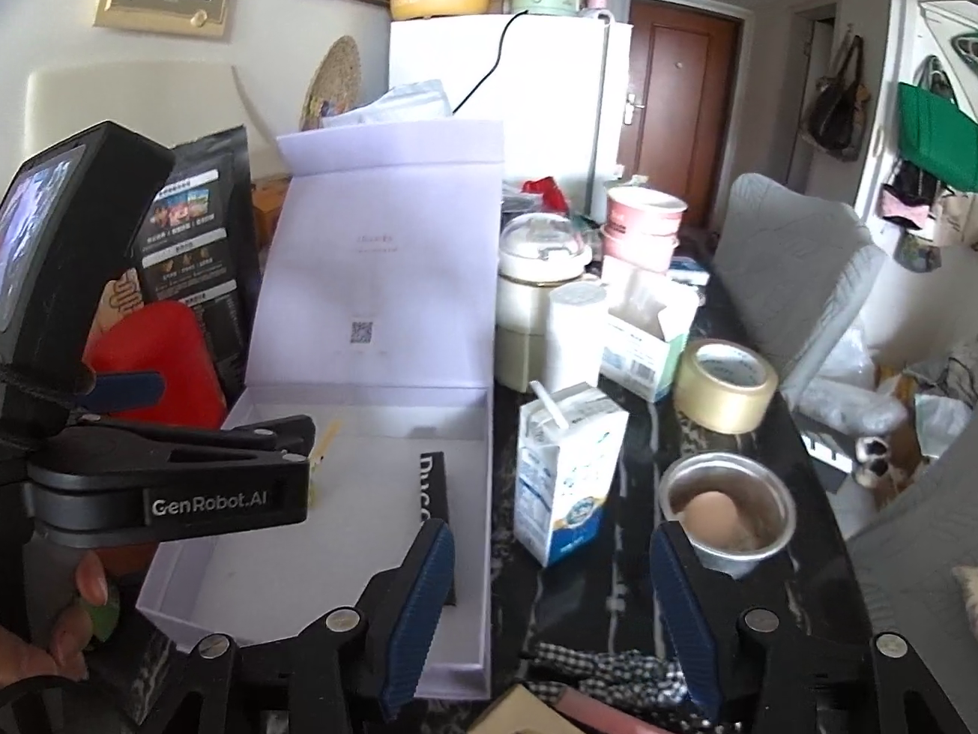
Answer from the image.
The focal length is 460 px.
Estimate the real-world distance between the tape roll at pixel (710, 384) and the milk carton at pixel (563, 465). Report lengths in centimeters.
Answer:
The distance is about 23.0 cm.
Tell me the width of the milk carton at pixel (563, 465) in the real world. Report lengths in centimeters.
Answer:
I'd say 6.1 cm.
Give the depth of the milk carton at pixel (563, 465) relative to the camera. Report lengths in centimeters.
Answer:
It's roughly 24.7 cm from the lens.
